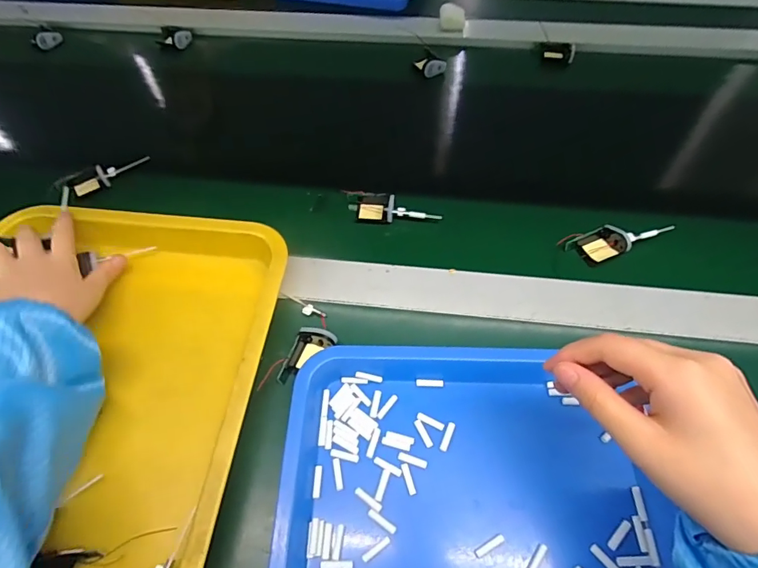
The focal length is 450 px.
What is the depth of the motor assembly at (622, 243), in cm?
46.1
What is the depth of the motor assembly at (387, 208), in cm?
49.6
